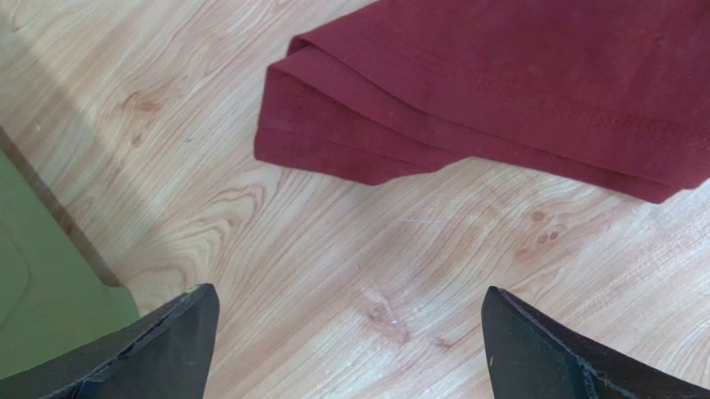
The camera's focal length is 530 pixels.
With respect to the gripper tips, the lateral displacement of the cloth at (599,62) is 0.11 meters to the right.
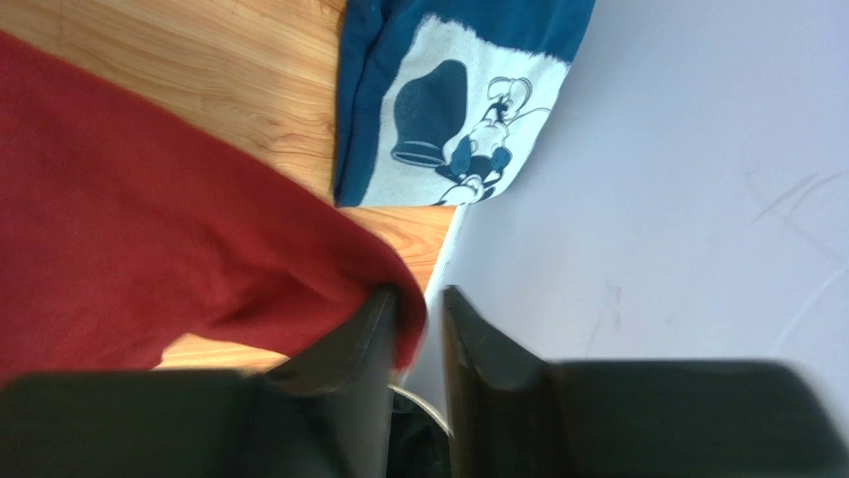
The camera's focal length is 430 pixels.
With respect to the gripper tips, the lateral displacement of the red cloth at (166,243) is 0.12 meters to the left.
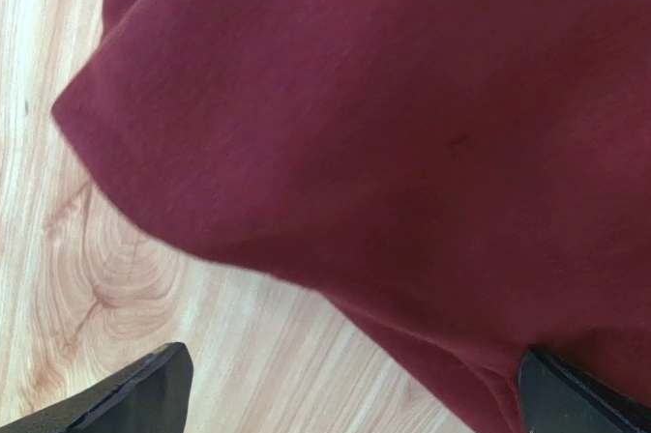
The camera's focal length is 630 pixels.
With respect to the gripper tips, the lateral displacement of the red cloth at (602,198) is 0.04 meters to the right.
